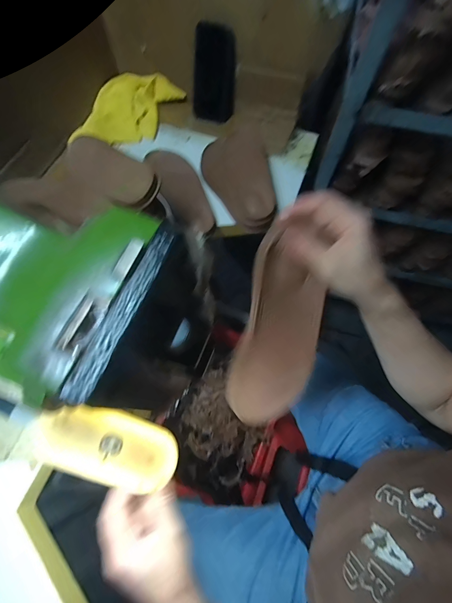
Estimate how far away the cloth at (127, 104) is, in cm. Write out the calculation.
Edges: (68, 142), (186, 94)
Real span across the view ≈ 30.1 cm
Span in pixels = sqrt((186 - 68)^2 + (142 - 94)^2) = 127 px
Focal length ≈ 270 px
Depth = focal length * real span / span in pixels = 270 * 30.1 / 127 = 64.0 cm
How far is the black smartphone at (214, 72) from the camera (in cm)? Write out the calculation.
Edges: (217, 22), (212, 122)
Real span across the view ≈ 22.1 cm
Span in pixels = sqrt((217 - 212)^2 + (122 - 22)^2) = 100 px
Depth = focal length * real span / span in pixels = 270 * 22.1 / 100 = 59.7 cm
